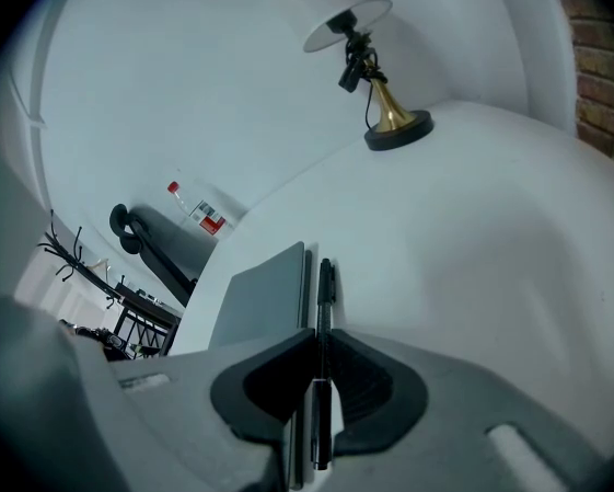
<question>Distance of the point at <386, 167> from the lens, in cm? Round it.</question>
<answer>21 cm</answer>
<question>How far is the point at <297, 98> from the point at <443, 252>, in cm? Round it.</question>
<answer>42 cm</answer>
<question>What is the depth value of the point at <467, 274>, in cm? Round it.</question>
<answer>8 cm</answer>
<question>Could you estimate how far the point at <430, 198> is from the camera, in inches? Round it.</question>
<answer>5 in</answer>
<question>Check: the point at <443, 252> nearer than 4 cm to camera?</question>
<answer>Nope</answer>
